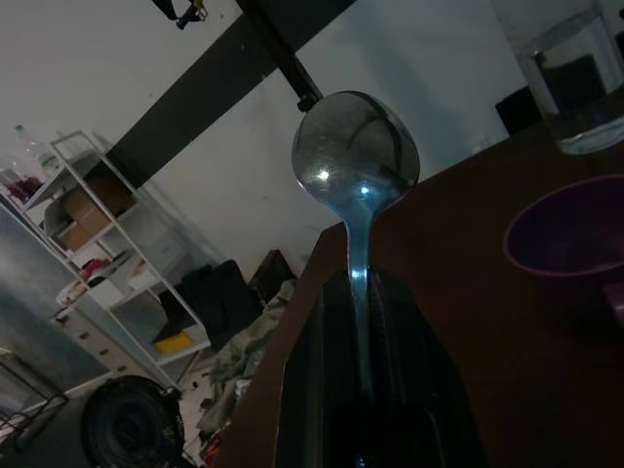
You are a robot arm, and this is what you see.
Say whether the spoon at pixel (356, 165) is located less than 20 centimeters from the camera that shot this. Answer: yep
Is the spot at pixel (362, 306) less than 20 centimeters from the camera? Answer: yep
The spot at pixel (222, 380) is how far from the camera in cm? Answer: The z-distance from the camera to the spot at pixel (222, 380) is 109.4 centimeters.
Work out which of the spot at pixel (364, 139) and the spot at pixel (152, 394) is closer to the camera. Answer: Measured from the camera, the closer of the spot at pixel (364, 139) and the spot at pixel (152, 394) is the spot at pixel (364, 139).
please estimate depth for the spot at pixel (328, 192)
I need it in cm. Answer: As far as I can tell, the spot at pixel (328, 192) is 11.4 centimeters from the camera.
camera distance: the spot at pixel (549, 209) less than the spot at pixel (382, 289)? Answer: nope
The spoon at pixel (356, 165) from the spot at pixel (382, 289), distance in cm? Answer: Straight-line distance, the spoon at pixel (356, 165) to the spot at pixel (382, 289): 3.8 centimeters.
